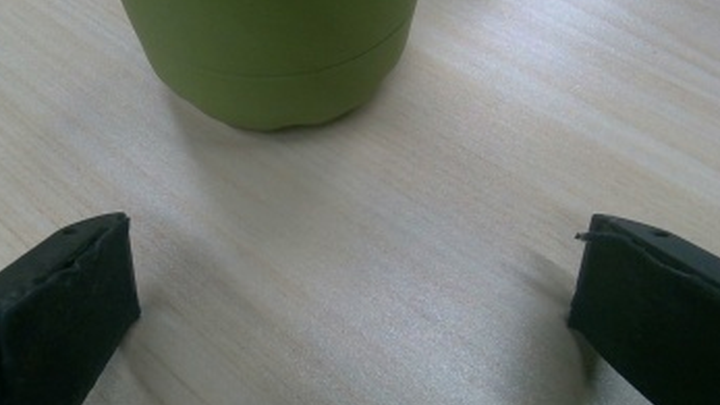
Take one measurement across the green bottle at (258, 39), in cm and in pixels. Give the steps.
Actual span ≈ 5.9 cm
Opposite edges: (140, 39), (405, 39)
Span in the image = 405 − 140 = 265 px
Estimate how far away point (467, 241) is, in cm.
10.5
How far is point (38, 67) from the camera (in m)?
0.129
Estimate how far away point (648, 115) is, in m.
0.121
